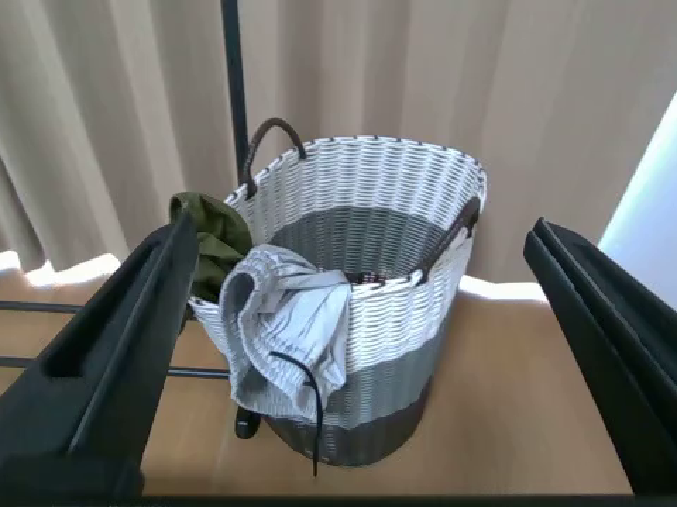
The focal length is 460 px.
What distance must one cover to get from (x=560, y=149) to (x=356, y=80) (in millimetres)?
447

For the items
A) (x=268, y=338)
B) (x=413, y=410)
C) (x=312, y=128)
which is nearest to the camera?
(x=268, y=338)

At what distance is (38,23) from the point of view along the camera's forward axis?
0.788m

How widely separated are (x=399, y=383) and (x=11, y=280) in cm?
96.2

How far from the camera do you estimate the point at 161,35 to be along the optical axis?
81.7cm

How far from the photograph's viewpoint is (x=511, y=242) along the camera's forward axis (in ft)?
3.579

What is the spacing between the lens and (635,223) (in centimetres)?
94.6

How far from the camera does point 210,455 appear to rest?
2.541 ft

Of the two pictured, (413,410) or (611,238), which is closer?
(413,410)

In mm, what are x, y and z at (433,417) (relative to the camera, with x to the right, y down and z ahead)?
(182, 313, 869)

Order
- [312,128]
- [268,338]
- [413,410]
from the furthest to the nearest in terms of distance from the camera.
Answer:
[312,128] → [413,410] → [268,338]

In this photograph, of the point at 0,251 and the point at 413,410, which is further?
the point at 0,251

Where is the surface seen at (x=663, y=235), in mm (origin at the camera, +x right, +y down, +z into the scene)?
(626, -34, 880)

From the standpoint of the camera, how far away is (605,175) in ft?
3.128

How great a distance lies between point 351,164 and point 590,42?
47.3 centimetres

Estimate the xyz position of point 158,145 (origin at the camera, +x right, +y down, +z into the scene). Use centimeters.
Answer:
(-37.8, -22.8, 95.6)

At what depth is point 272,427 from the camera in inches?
31.45

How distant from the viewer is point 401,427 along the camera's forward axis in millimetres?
744

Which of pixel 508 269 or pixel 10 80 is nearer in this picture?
pixel 10 80

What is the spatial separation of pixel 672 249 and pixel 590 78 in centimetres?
35.8

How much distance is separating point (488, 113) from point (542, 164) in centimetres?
15.8

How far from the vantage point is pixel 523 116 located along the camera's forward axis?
92.3cm

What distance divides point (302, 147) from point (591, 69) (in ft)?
1.842
